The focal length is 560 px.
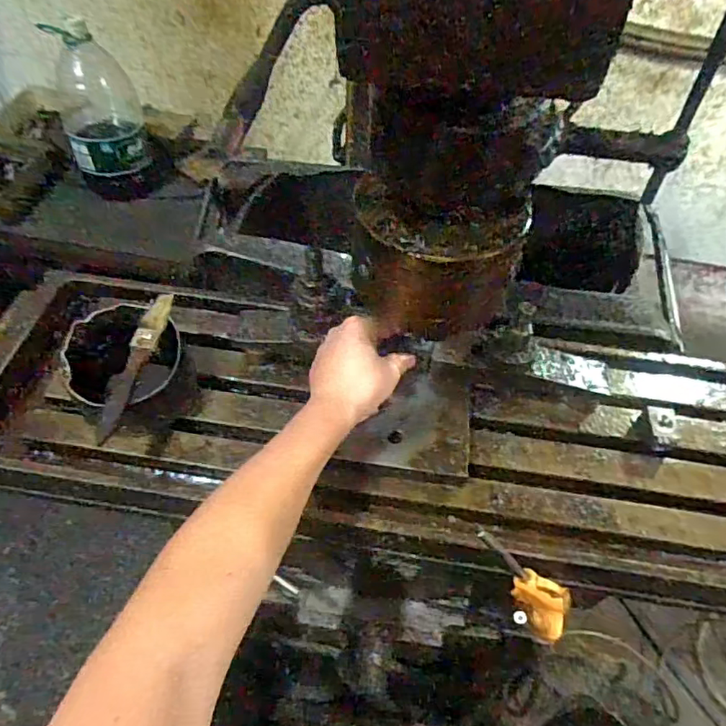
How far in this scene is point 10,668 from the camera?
45.6 cm

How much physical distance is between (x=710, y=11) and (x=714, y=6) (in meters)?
0.01

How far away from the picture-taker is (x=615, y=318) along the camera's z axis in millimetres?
586

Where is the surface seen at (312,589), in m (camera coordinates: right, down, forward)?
(-0.053, 0.239, 0.576)

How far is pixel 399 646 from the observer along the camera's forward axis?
0.57 m

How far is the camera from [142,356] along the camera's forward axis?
19.09 inches

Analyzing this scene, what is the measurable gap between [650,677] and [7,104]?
2.54m

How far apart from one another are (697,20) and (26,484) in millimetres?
1572

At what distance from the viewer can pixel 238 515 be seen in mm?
317

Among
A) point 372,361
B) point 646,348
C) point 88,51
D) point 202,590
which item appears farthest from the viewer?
point 88,51

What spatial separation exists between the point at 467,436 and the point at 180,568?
0.28 m

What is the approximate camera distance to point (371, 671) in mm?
563

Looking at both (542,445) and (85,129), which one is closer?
(542,445)

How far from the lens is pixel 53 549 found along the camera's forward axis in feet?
1.66

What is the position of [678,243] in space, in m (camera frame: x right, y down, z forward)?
(0.994, -0.375, 1.776)

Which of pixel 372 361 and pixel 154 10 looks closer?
pixel 372 361

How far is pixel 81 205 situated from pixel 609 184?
1.51 m

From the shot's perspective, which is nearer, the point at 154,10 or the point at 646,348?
the point at 646,348

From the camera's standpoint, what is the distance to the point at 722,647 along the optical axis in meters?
1.24

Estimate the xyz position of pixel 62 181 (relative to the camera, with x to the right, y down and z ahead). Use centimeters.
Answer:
(-85.7, -51.6, 161.0)

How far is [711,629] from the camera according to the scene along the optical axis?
1.25 m

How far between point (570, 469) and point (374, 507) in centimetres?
18.5

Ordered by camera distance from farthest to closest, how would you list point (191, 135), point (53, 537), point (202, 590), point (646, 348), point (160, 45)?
point (160, 45) > point (191, 135) > point (646, 348) > point (53, 537) > point (202, 590)
